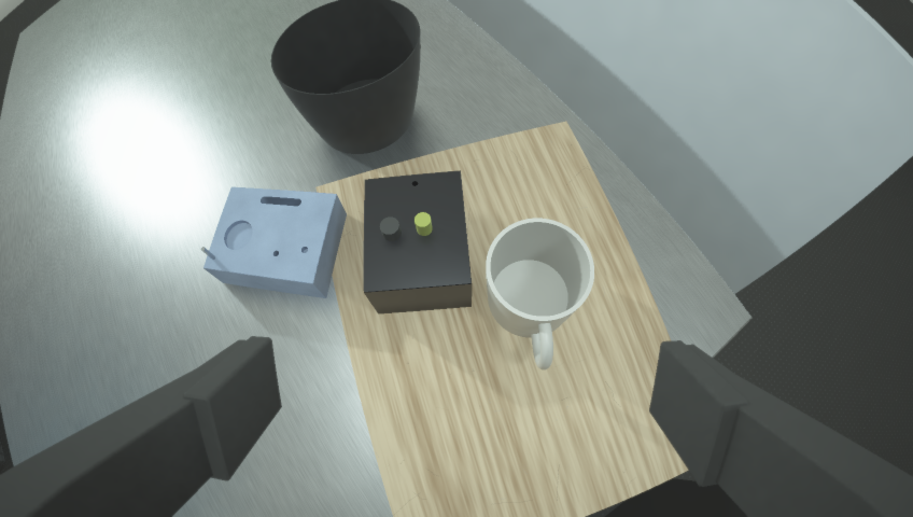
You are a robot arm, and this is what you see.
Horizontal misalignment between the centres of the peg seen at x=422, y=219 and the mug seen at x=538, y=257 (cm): 10.0
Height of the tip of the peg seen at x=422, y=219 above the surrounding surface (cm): 1.6
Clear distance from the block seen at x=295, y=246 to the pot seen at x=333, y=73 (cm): 6.5
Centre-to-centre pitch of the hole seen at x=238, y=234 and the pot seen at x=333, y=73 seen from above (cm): 20.0
